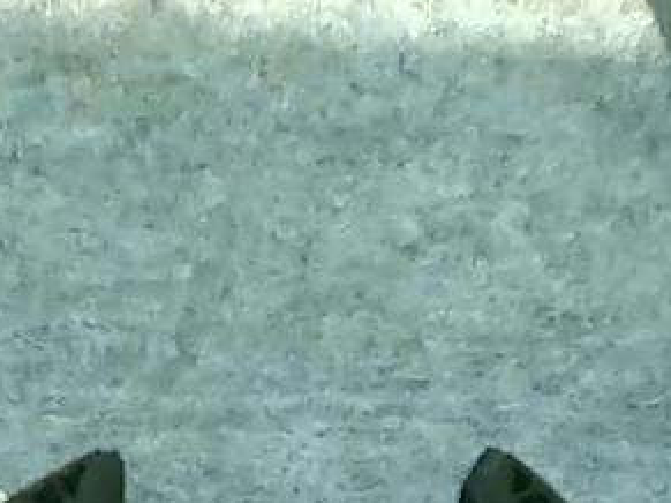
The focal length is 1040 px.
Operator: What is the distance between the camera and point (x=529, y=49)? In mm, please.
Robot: 184 millimetres
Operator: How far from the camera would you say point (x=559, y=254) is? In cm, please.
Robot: 18.8 centimetres
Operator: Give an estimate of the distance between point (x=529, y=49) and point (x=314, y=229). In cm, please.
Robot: 4.7 centimetres
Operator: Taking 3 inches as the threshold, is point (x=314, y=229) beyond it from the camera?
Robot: yes
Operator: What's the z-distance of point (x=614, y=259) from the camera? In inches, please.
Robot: 7.5 inches
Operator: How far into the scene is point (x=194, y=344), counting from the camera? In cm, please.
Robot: 18.3 centimetres
